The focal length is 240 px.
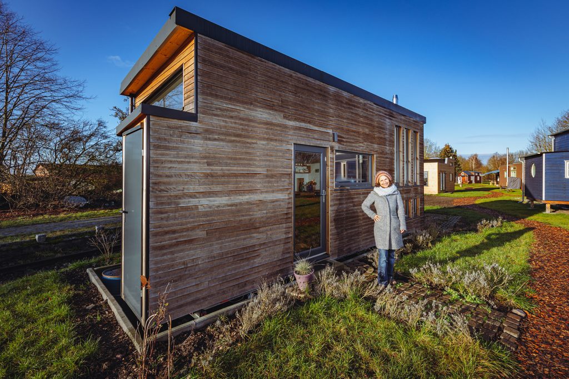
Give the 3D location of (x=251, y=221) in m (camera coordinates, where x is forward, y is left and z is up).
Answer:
(4.04, 0.55, -0.53)

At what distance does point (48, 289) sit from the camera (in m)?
4.31

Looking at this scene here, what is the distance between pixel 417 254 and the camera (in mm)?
5984

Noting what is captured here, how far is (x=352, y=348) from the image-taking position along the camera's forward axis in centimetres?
265

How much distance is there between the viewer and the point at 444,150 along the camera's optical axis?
44094 millimetres

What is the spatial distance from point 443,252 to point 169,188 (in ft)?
21.1

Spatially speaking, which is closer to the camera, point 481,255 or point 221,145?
point 221,145

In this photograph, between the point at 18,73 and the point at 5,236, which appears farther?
the point at 18,73

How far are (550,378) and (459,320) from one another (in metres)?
0.76

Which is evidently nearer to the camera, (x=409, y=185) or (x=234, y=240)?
(x=234, y=240)

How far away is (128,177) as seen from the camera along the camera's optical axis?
3719 millimetres

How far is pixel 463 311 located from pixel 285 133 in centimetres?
397

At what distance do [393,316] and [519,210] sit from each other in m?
16.0

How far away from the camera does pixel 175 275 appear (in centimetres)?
319

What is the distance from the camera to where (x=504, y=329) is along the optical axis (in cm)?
302

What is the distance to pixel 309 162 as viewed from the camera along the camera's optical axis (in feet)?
16.9

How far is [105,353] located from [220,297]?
1.41 m

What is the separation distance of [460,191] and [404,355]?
33672 millimetres

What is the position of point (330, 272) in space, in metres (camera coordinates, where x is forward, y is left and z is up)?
(4.32, -0.83, -1.50)

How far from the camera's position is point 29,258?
6.42 m

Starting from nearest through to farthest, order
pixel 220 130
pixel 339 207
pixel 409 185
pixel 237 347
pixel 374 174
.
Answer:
pixel 237 347 < pixel 220 130 < pixel 339 207 < pixel 374 174 < pixel 409 185

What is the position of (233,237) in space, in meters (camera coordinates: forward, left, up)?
(3.79, 0.81, -0.75)

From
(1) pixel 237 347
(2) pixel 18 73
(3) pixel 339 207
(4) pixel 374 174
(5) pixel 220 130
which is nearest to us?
(1) pixel 237 347
